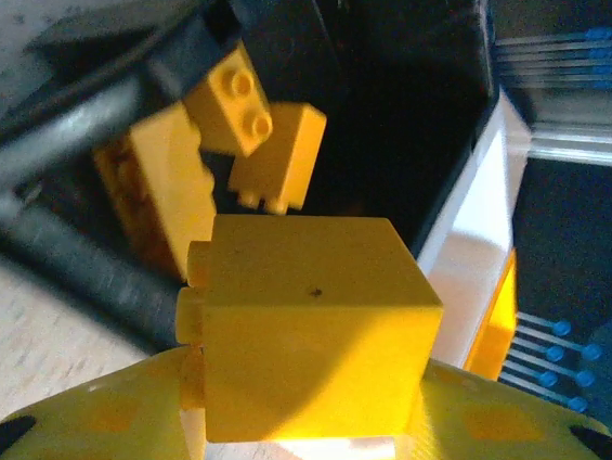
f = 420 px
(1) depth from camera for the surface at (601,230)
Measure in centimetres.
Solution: roughly 56.9cm
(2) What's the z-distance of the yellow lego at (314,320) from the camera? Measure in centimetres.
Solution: roughly 7.3cm
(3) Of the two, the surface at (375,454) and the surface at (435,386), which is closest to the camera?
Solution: the surface at (435,386)
